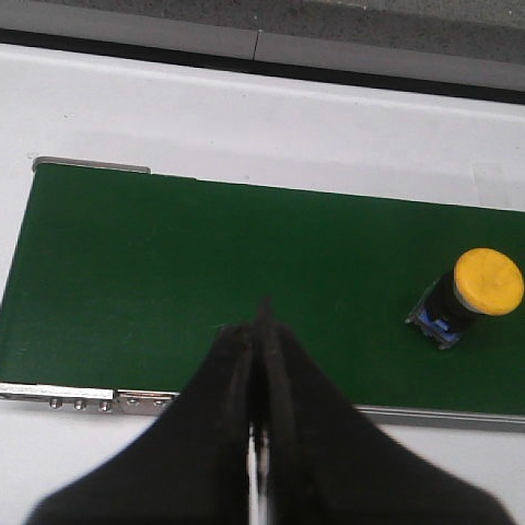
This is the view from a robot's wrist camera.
**Question:** Give your best guess for how wide the yellow button at column 488, row 279 is. Answer in a sentence.
**Answer:** I'd put it at 36mm.

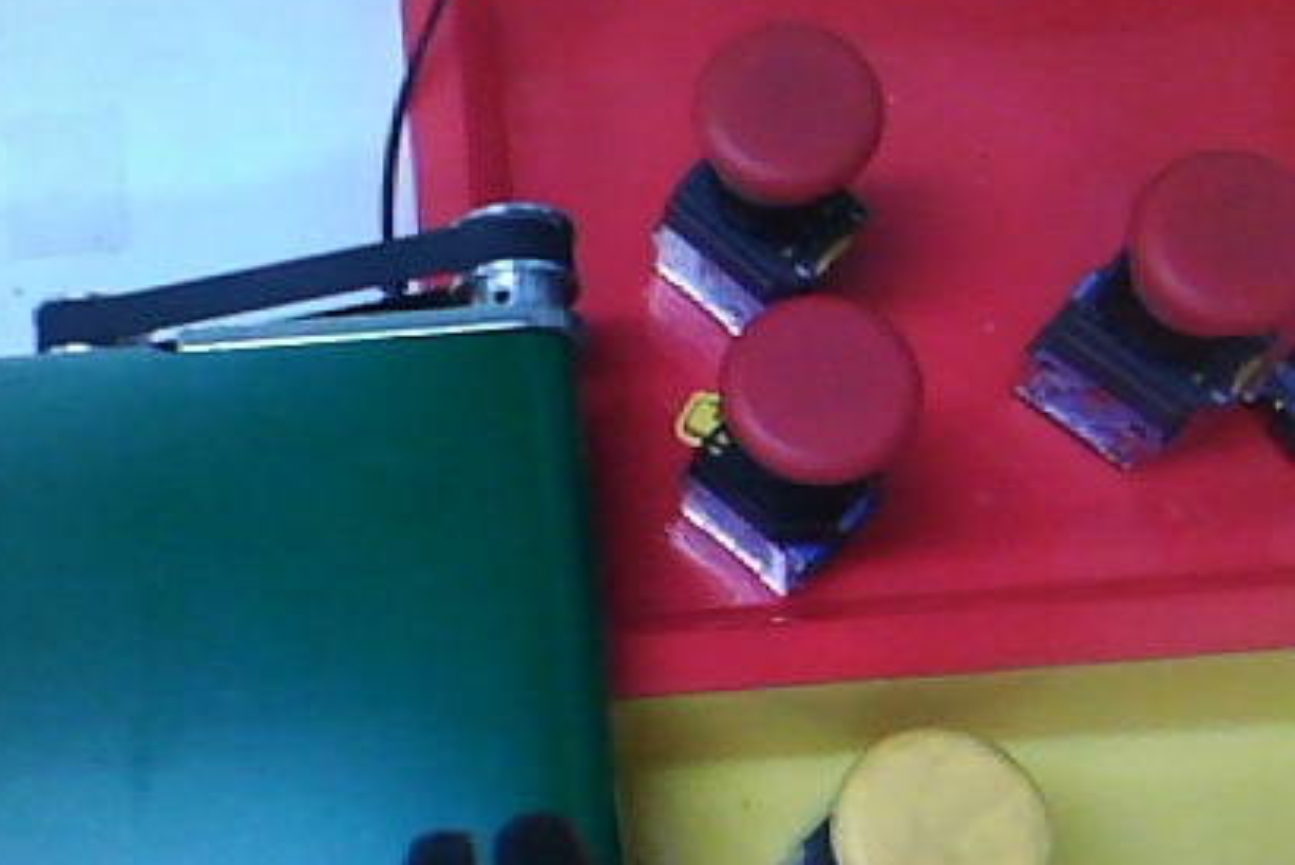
**Question:** Give your best guess for how wide the red button at column 786, row 106 is. Answer in a sentence.
**Answer:** I'd put it at 37mm.

